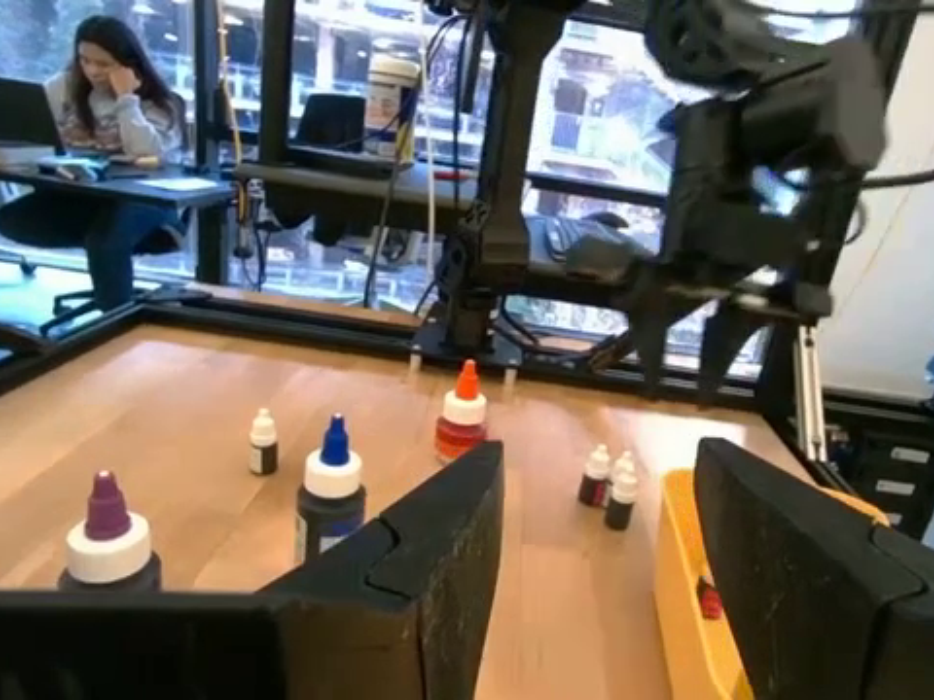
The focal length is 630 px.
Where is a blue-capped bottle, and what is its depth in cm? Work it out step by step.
Pixel: (331, 492)
Endpoints: (300, 489), (364, 489)
Apparent size = 364 − 300 = 64 px
True size ≈ 3.2 cm
Depth = focal length × true size / apparent size = 630 × 3.2 / 64 = 31.5 cm
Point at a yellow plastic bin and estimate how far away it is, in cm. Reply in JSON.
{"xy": [699, 644], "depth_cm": 27.6}
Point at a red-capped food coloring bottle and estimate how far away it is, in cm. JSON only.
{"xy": [462, 424], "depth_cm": 41.6}
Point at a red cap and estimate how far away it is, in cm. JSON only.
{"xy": [469, 385], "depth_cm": 42.2}
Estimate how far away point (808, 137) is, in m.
0.387
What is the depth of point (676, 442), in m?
0.647
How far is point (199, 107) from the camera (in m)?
3.112
